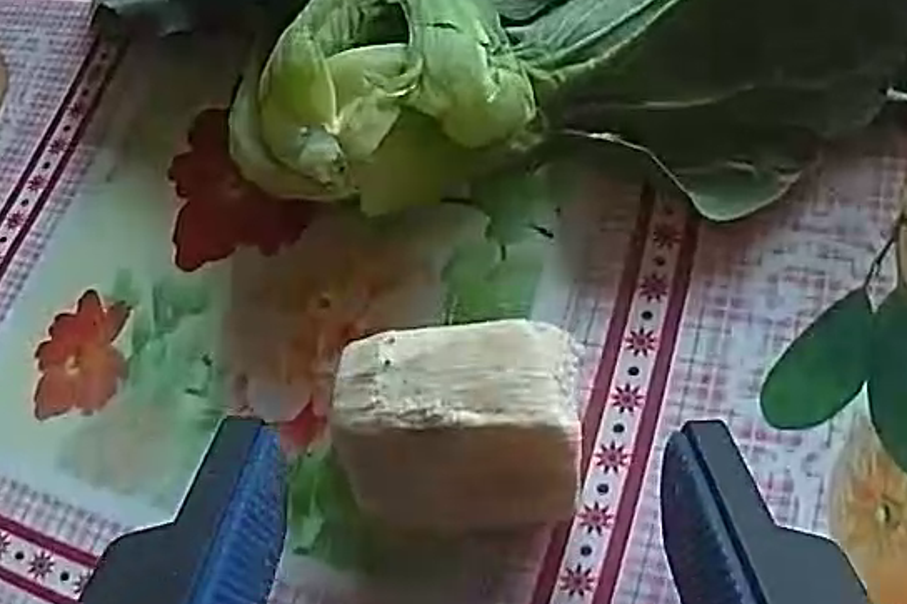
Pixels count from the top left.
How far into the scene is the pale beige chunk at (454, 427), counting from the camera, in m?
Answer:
Its depth is about 0.119 m.
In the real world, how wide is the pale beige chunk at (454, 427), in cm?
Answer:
Approximately 3.0 cm.
